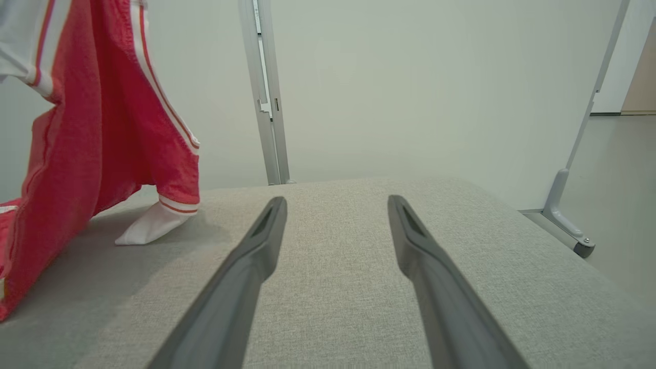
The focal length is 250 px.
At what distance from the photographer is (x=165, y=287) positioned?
272 mm

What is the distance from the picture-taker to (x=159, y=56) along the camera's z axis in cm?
60.8

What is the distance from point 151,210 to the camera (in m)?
0.346

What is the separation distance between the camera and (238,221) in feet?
1.253

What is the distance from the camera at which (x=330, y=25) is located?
607mm

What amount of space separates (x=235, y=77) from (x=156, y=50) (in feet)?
0.634

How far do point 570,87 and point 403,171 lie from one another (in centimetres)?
54.3

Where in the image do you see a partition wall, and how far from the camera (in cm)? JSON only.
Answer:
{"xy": [410, 76], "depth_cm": 67.2}

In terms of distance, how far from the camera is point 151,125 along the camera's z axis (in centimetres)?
27.5

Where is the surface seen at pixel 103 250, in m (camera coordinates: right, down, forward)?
(-0.304, 0.092, 0.331)

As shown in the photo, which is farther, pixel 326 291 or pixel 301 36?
pixel 301 36

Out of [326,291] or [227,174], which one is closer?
[326,291]

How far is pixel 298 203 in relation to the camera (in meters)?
0.428

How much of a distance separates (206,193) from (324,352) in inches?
14.51

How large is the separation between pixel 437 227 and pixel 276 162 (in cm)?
52.0

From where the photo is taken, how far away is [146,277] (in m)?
0.285

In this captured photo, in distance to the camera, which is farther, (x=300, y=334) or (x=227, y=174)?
(x=227, y=174)

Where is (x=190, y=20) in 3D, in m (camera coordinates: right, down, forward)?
(-0.323, -0.385, 0.581)
